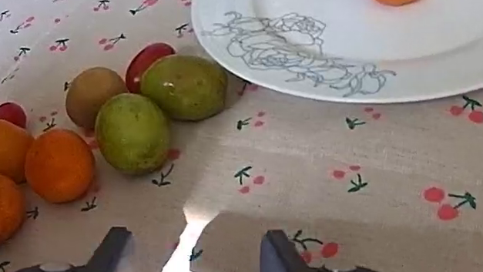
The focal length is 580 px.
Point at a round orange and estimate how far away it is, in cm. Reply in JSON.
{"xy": [58, 161], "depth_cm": 22.2}
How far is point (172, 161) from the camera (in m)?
0.229
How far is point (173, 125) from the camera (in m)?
0.244
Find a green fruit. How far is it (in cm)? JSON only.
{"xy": [131, 126], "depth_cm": 21.8}
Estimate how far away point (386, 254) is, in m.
0.166
